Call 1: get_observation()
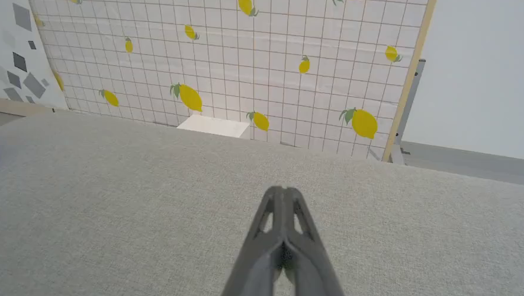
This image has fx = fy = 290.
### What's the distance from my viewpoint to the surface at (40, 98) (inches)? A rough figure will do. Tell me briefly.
Maybe 49 in.

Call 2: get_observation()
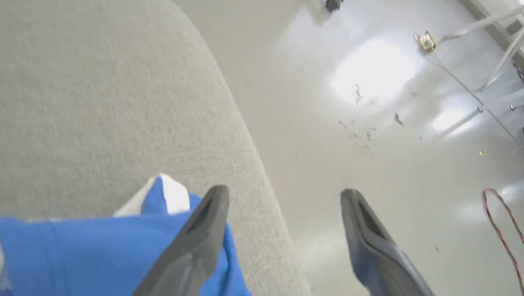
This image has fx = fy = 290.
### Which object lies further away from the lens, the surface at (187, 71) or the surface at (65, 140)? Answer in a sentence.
I'd go with the surface at (187, 71).

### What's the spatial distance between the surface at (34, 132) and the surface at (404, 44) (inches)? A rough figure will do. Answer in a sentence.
My estimate is 64 in.

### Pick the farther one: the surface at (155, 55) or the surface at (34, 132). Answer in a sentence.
The surface at (155, 55) is deeper.

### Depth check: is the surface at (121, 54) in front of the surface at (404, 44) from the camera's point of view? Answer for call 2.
yes

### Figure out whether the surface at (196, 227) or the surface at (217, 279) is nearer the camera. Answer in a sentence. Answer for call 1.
The surface at (217, 279) is the nearer one.

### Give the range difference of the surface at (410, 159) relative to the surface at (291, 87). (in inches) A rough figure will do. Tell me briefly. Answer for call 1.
About 7 in further away.

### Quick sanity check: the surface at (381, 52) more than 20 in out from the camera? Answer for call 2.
yes

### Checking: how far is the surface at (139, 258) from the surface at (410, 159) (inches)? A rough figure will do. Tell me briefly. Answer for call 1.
Looks like 41 in.

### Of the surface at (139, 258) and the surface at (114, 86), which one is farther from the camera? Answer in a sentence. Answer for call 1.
The surface at (114, 86) is further.

